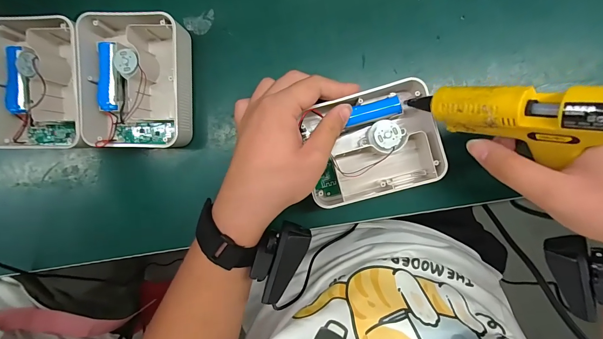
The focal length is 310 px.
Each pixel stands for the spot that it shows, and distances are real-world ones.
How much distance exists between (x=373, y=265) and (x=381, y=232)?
6.3cm

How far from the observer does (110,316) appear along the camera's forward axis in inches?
20.16

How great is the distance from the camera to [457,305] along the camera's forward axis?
33.5 centimetres

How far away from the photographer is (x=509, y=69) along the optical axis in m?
0.31

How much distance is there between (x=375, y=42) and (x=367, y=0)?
0.05 m

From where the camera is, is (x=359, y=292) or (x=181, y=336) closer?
(x=181, y=336)

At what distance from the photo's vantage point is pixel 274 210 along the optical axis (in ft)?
0.82

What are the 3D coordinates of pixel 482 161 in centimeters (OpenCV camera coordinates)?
(14.6, -0.6, 24.7)

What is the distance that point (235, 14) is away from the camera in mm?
329

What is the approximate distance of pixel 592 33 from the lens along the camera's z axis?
309 millimetres

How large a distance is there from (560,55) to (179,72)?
38.3cm

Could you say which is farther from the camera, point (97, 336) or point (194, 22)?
point (97, 336)

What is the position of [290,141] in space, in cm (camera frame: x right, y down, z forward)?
(-0.9, -2.3, 24.9)

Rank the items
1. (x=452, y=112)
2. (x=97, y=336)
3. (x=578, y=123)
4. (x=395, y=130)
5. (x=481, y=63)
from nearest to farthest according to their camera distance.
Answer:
(x=578, y=123) → (x=452, y=112) → (x=395, y=130) → (x=481, y=63) → (x=97, y=336)

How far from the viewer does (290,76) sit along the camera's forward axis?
0.29 metres

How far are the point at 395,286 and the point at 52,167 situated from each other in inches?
15.97

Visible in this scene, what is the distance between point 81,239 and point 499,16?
520 mm

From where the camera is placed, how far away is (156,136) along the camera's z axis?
0.32m

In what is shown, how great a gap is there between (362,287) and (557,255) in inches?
6.91

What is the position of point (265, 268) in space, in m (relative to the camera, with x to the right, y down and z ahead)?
(-0.031, 0.084, 0.261)

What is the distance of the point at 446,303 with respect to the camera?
332mm

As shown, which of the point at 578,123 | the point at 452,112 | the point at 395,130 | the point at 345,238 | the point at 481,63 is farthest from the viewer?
the point at 345,238

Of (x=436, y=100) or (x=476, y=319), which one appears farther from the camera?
(x=476, y=319)
